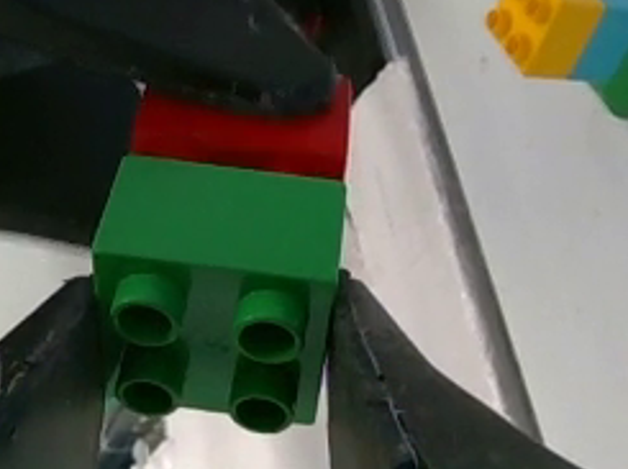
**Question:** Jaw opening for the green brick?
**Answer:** 3.0 centimetres.

